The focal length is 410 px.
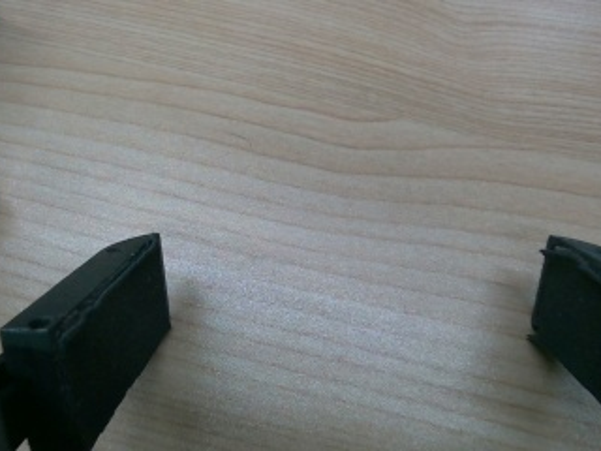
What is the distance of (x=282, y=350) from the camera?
96mm

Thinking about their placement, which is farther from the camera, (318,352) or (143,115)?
(143,115)

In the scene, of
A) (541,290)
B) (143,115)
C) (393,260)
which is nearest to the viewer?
(541,290)

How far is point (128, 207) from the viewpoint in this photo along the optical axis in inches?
4.42

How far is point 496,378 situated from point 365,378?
0.03 meters

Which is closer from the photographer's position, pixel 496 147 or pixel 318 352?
pixel 318 352

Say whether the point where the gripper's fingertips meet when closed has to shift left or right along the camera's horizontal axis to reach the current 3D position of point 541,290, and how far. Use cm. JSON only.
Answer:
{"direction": "right", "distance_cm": 3.6}

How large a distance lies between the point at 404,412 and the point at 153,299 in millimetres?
59

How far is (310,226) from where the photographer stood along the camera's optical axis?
0.11m

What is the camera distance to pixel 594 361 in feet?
0.22

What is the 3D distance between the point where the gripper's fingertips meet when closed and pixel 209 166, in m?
0.04

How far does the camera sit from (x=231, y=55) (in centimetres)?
13.4

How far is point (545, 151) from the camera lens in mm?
115

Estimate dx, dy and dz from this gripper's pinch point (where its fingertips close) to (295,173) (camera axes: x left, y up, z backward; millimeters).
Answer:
(13, 21, -3)

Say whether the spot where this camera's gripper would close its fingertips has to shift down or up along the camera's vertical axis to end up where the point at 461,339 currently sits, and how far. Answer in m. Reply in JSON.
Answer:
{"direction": "down", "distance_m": 0.020}

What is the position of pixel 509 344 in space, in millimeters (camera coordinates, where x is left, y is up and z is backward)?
(-49, -28, -94)

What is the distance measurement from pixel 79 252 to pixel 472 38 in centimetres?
13.7

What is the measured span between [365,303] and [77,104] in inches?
4.16

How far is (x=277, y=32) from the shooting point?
0.14 metres

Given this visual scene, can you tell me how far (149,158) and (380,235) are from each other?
0.226 ft

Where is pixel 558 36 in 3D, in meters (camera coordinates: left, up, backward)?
(-0.087, 0.063, -0.133)

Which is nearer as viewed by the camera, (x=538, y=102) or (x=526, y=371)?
(x=526, y=371)

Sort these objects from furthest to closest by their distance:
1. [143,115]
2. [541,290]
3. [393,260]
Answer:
[143,115]
[393,260]
[541,290]

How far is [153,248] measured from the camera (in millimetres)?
80

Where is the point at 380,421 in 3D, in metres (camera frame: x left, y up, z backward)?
(-0.018, -0.043, -0.089)

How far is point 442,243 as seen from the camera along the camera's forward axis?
105mm
